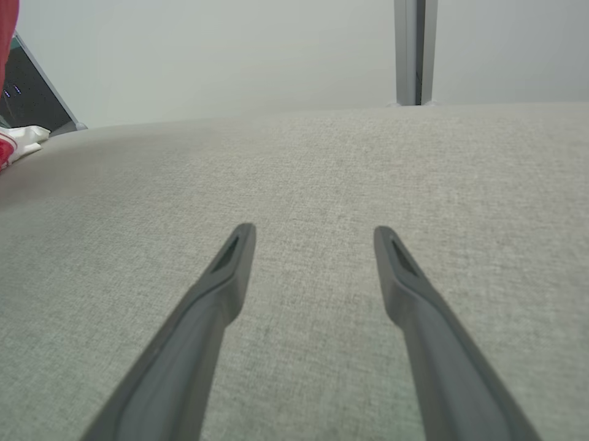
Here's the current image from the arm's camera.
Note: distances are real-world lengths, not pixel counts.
<question>What is the distance between the spot at (x=582, y=222) and the spot at (x=89, y=70), measured point to point?</question>
<answer>100.4 cm</answer>
<question>Along the optical axis, what's the offset from the spot at (x=136, y=136) to the spot at (x=89, y=70)?</question>
<answer>38.6 cm</answer>
<question>the spot at (x=478, y=124) or the spot at (x=99, y=52) nearer to camera</question>
<answer>The spot at (x=478, y=124)</answer>
